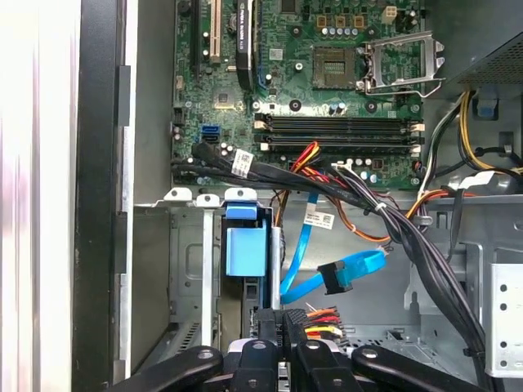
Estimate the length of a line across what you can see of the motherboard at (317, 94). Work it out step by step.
Actual size ≈ 24.2 cm
Endpoints: (173, 94), (419, 94)
Size in the image = 419 − 173 = 246 px
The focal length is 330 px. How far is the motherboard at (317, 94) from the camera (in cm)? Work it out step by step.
Depth = focal length × actual size / size in the image = 330 × 24.2 / 246 = 32.5 cm
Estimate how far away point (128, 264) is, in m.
0.167
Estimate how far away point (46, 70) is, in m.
0.337
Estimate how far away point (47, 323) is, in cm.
33.7
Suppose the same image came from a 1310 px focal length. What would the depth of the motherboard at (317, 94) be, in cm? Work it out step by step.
Depth = focal length × actual size / size in the image = 1310 × 24.2 / 246 = 128.9 cm
